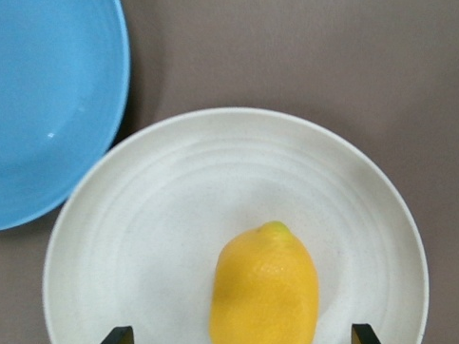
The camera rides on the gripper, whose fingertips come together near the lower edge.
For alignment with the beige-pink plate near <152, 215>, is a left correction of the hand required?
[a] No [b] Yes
b
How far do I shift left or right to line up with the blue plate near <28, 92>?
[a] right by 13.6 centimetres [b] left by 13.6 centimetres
b
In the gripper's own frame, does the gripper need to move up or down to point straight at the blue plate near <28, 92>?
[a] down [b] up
b
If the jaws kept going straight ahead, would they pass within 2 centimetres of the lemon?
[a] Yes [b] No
a
